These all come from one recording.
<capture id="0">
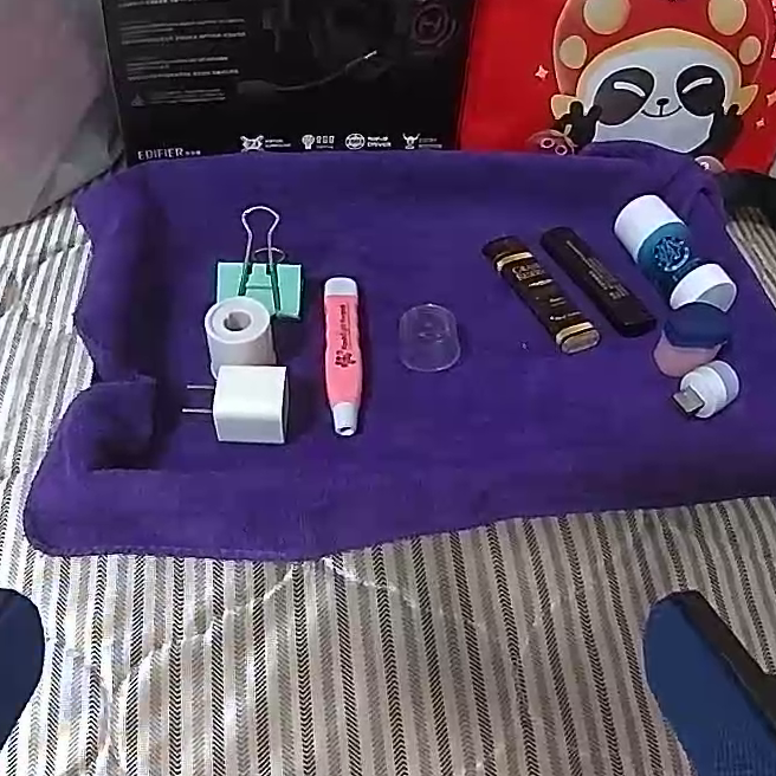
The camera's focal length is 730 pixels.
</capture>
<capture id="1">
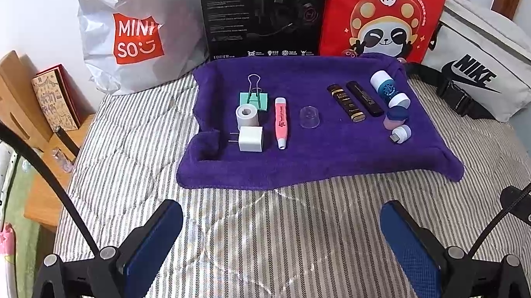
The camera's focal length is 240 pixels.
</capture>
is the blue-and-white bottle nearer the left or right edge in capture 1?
Right
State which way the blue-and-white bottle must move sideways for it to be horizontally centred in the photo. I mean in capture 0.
Left
